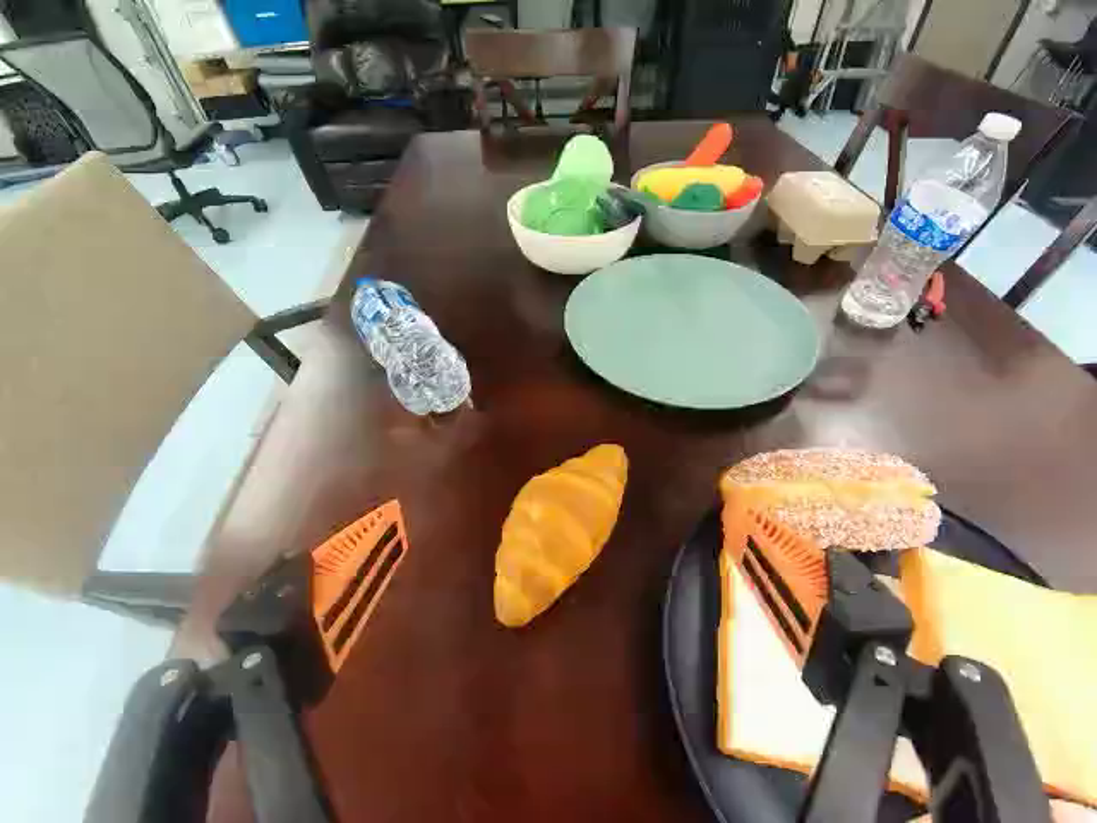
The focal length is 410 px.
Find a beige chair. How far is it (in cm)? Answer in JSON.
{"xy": [112, 360], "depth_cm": 46.3}
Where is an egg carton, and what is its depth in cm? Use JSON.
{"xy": [823, 213], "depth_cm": 47.9}
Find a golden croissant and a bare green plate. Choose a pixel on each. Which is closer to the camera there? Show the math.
Golden croissant: pixel (559, 537), depth ≈ 24.4 cm
Bare green plate: pixel (693, 331), depth ≈ 42.4 cm
Comparison: 24.4 < 42.4
Closer: golden croissant
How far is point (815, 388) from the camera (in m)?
0.38
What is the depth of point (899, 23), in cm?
310.4
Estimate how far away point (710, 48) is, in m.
2.35
